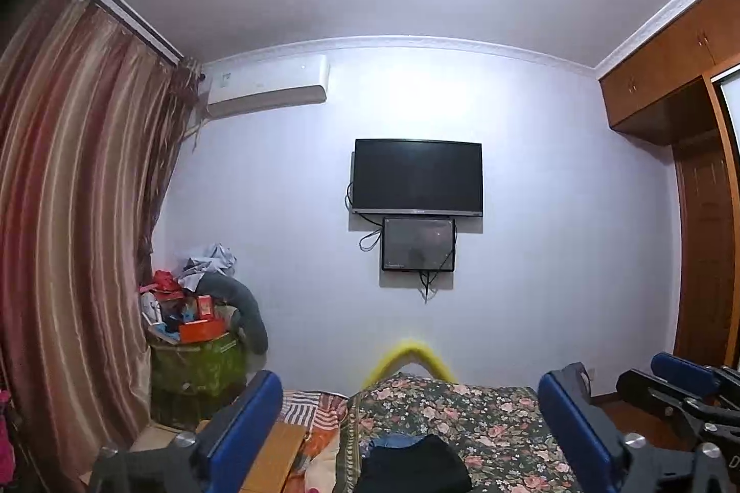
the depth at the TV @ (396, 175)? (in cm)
Roughly 164.0 cm from the viewpoint.

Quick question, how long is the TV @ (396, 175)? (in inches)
It's about 28.3 in long.

